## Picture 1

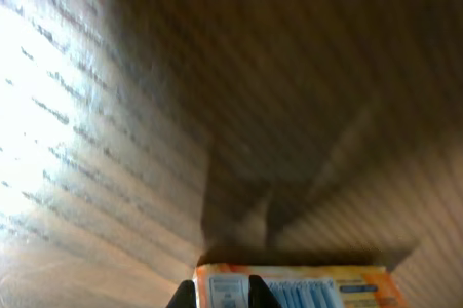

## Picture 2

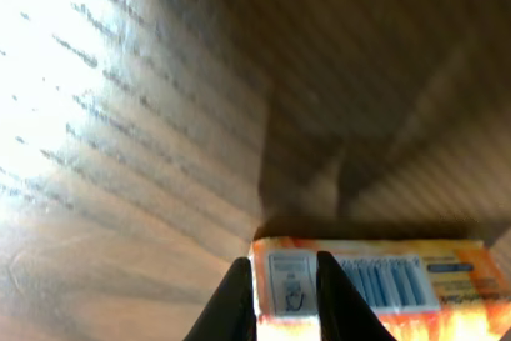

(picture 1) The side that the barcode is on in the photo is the right.
